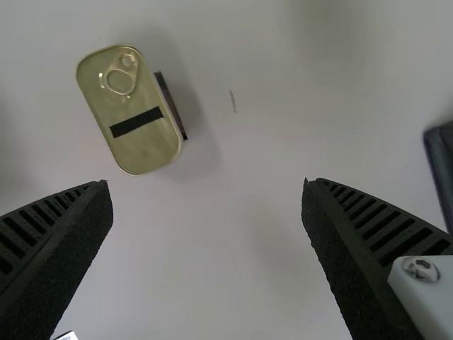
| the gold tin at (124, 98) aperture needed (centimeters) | 5.6 |
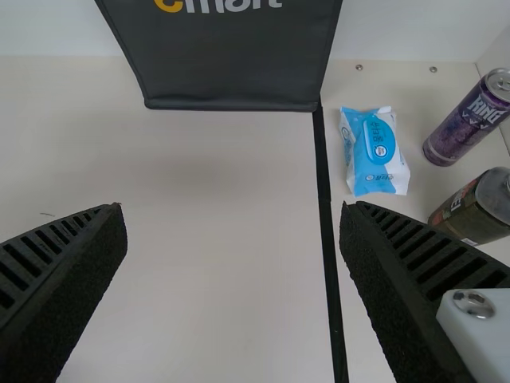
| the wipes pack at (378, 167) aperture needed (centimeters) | 7.5 |
